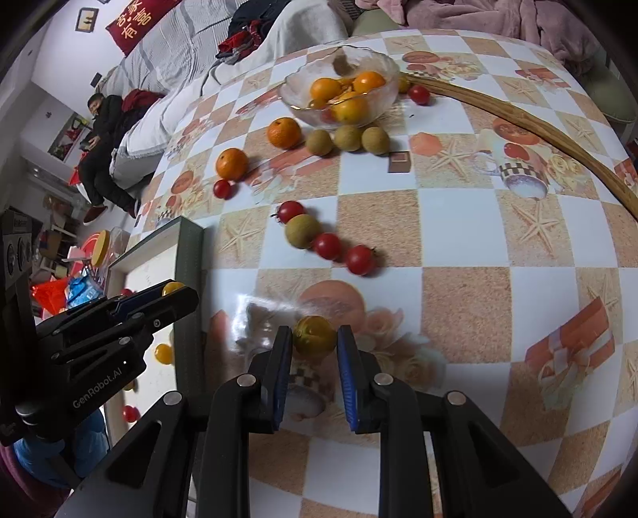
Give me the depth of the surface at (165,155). Around 0.396 metres.
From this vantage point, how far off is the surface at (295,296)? The depth is 0.186 metres.
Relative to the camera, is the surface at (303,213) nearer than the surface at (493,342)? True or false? false
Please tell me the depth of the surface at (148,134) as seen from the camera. It's about 0.958 metres away.
